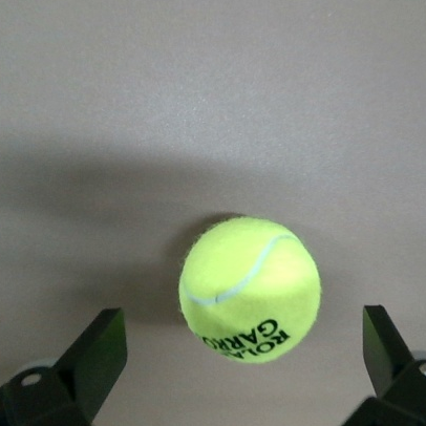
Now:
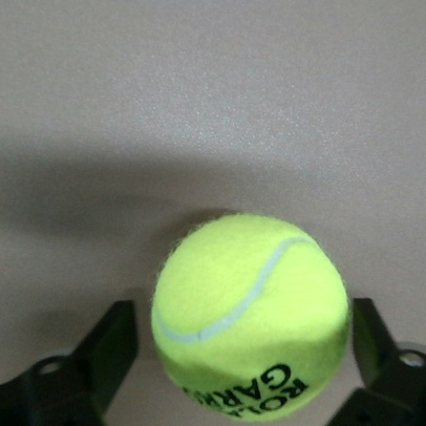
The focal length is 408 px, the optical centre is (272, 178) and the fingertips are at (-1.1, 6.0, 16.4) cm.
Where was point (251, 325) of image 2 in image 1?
[252, 293]
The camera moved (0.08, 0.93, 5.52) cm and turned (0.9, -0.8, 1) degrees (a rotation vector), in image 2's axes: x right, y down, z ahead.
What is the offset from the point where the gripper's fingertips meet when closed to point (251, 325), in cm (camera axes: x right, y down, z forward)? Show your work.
Same point in image 1: (252, 293)
Lens distortion: small
Corrected for the turn = (252, 293) rotated by (-0.9, 0.8, -1) degrees = (260, 300)
Parallax in y = 300 - 325 = -25 px
Pixels from centre = 300 - 178 = 122 px
Depth = (focal length * move down - pixels from centre * move ahead) / parallax = (408 * 0.93 - 122 * 5.52) / (-25) = (379.44 - 673.44) / (-25) = -294 / (-25) = 11.8 cm
Right of the camera = (x - centre x) * depth / focal length = (251 - 272) * 11.8 / 408 = -0.6 cm
Down from the camera = (y - centre y) * depth / focal length = (325 - 178) * 11.8 / 408 = 4.3 cm
Offset = (right, down, depth) - fingertips = (-0.6, 4.3, 11.8) - (-1.1, 6.0, 16.4) = (0.5, -1.7, -4.6) cm
Would the fingertips close on that exact spot? no
